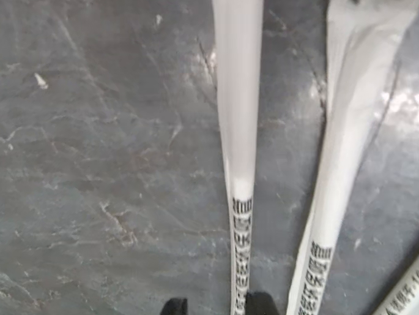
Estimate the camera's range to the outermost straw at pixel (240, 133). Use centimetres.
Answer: 10.2 cm.
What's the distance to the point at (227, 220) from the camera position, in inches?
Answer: 5.3 in.
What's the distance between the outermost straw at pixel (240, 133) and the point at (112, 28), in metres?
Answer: 0.038 m.
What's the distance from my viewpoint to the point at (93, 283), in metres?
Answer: 0.184 m.
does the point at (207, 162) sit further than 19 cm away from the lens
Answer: No.
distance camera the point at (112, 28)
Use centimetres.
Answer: 9.2 cm.
